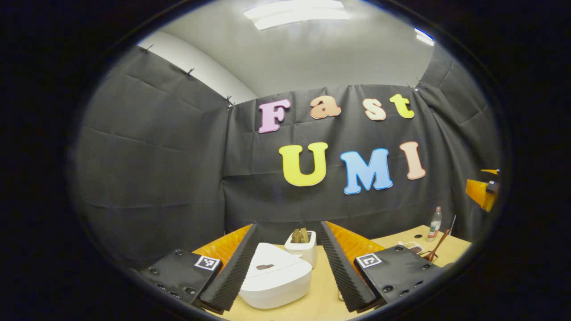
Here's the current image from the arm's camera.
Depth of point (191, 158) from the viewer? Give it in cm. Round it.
90 cm.
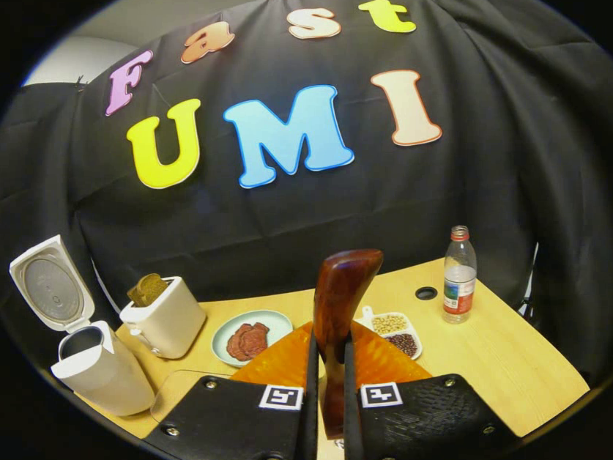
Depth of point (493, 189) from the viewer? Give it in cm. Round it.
56 cm.
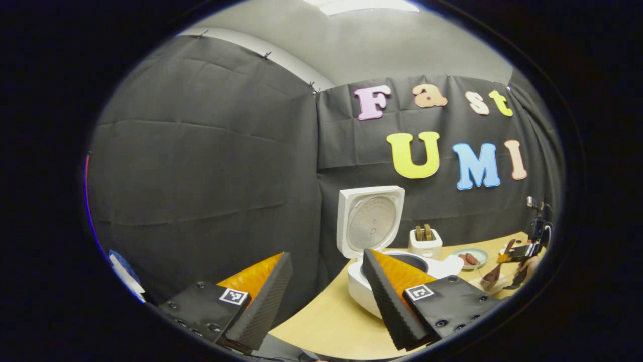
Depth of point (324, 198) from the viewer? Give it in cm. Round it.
118 cm.
